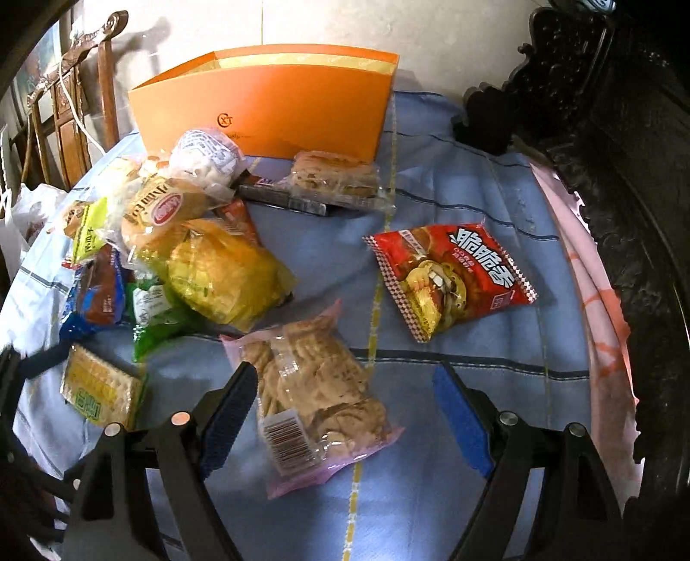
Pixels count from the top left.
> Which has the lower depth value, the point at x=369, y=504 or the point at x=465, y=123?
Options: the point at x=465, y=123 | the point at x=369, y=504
the point at x=369, y=504
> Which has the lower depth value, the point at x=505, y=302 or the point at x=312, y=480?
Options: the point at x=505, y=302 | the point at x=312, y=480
the point at x=312, y=480
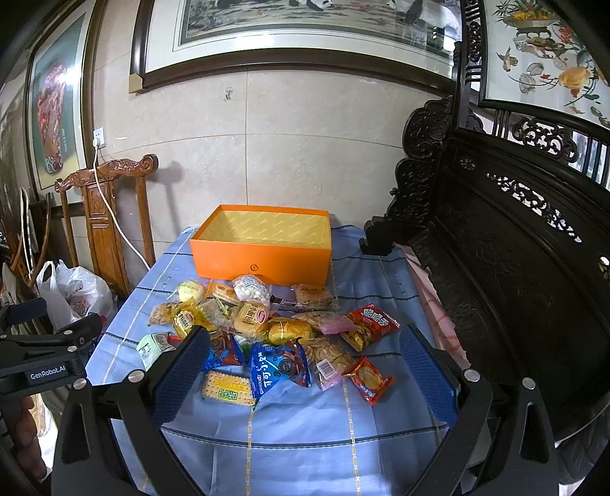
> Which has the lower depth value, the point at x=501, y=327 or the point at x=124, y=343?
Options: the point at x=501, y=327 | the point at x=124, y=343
the point at x=501, y=327
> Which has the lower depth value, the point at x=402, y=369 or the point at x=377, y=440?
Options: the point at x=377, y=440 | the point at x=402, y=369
the point at x=377, y=440
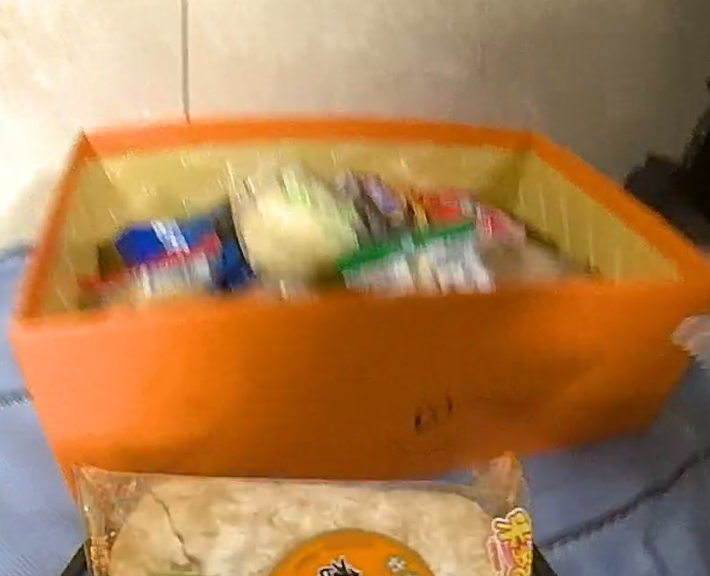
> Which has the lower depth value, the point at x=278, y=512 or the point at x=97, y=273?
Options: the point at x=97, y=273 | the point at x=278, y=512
the point at x=278, y=512
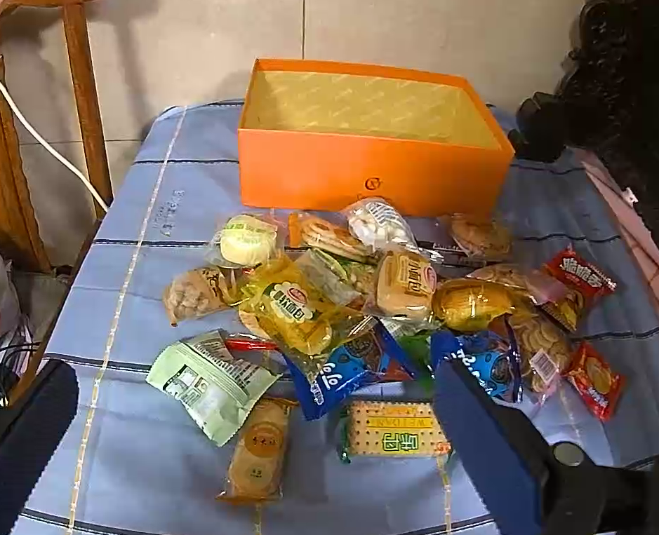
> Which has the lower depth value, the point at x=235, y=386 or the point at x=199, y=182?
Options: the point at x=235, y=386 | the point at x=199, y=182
the point at x=235, y=386
